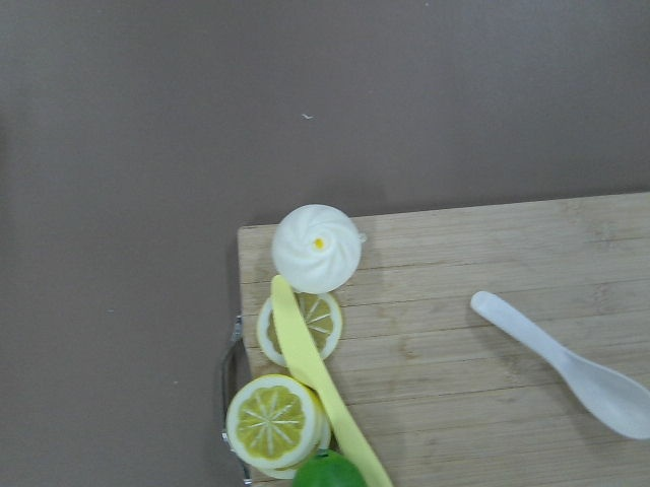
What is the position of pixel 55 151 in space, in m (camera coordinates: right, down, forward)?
(-0.201, -0.071, 0.352)

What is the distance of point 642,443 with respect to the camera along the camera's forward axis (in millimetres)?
339

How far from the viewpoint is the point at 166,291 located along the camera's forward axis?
346 mm

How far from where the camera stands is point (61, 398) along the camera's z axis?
33.5cm

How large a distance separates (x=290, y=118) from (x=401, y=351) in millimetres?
193

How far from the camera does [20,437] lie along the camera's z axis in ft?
1.084

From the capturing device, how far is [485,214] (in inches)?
13.75

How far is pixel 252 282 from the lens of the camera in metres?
0.336

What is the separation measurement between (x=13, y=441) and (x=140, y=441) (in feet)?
0.290

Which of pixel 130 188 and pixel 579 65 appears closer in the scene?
pixel 130 188

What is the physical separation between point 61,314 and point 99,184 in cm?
9.8

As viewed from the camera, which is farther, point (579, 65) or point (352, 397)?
point (579, 65)

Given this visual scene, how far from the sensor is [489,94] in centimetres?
37.2

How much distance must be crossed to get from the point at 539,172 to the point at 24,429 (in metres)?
0.424

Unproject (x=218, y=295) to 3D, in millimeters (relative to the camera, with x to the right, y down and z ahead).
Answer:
(-78, 36, 347)

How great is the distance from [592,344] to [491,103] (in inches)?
7.74

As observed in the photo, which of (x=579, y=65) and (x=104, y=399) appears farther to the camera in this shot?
(x=579, y=65)

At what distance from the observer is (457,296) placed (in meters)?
0.342

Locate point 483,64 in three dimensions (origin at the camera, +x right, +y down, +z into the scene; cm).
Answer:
(12.5, -14.4, 37.4)

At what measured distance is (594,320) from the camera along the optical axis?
1.133ft

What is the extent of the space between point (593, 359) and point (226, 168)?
11.97 inches
